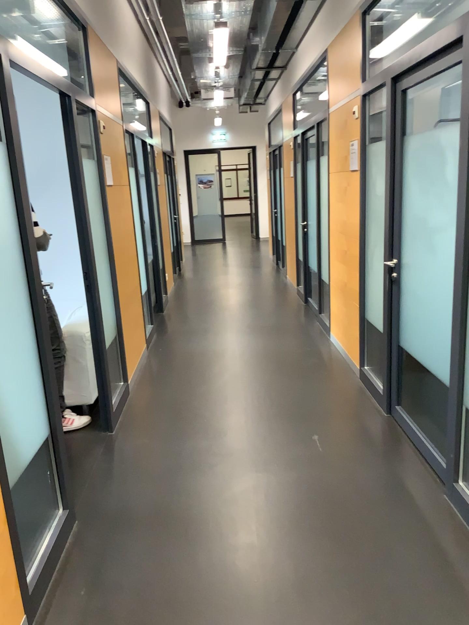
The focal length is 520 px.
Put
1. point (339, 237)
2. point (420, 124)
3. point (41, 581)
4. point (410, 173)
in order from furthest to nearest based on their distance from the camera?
point (339, 237), point (410, 173), point (420, 124), point (41, 581)

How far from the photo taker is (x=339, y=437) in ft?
10.4

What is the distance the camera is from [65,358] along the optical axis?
3.44 m

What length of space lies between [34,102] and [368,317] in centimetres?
299

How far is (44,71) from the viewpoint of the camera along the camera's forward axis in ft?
7.23

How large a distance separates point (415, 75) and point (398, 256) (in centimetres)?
101

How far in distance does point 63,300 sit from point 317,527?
2.71 m

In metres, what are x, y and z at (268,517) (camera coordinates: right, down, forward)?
(0.17, 1.00, 2.44)

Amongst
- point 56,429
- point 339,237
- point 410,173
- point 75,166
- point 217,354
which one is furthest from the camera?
point 217,354

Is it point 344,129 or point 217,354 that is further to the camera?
point 217,354

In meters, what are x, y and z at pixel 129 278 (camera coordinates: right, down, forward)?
(-0.84, -0.22, 4.19)

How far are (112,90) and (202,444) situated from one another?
2.48 meters

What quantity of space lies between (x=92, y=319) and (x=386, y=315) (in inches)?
72.4

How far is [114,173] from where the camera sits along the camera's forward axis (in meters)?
3.62

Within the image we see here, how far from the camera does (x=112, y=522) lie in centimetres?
246

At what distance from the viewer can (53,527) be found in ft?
7.71

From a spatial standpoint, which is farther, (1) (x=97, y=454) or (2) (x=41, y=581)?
(1) (x=97, y=454)

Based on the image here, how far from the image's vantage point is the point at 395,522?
7.72 ft

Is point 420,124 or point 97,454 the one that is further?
point 97,454

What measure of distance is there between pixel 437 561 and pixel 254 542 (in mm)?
757

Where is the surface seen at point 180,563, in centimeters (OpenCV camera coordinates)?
(-22, 108, 218)

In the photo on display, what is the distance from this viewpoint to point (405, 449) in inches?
117

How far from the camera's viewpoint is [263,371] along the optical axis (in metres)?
4.32
